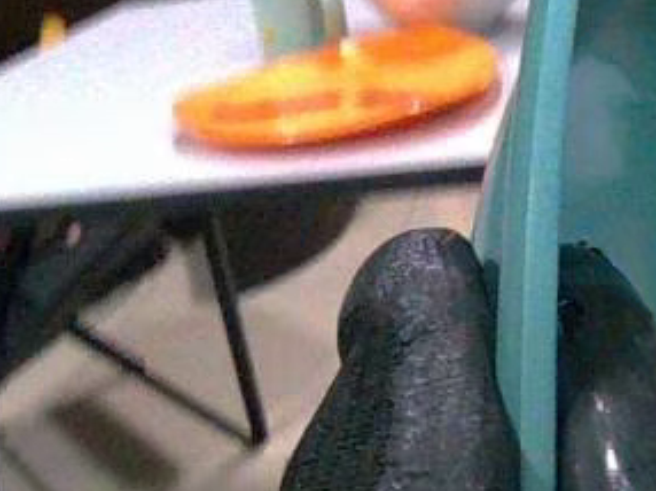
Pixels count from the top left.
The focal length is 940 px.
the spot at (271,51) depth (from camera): 759 mm
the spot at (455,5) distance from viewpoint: 713 mm
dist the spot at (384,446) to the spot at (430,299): 16 mm
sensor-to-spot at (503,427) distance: 65 mm
